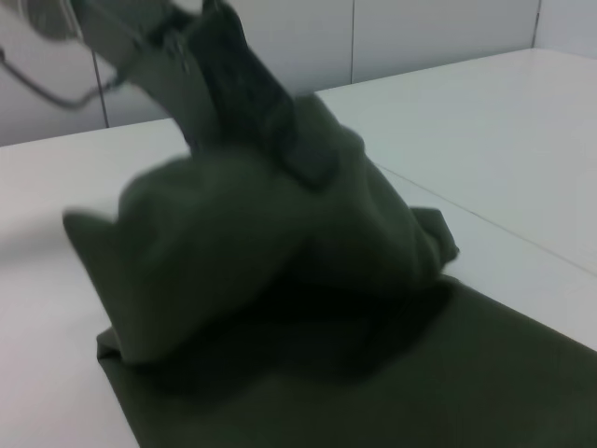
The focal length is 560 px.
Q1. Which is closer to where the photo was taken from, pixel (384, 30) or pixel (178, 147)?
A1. pixel (178, 147)

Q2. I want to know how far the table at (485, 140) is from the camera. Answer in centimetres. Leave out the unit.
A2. 66.6

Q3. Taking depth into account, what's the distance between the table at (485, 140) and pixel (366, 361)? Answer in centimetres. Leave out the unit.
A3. 41.9

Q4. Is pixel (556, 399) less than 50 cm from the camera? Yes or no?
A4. yes

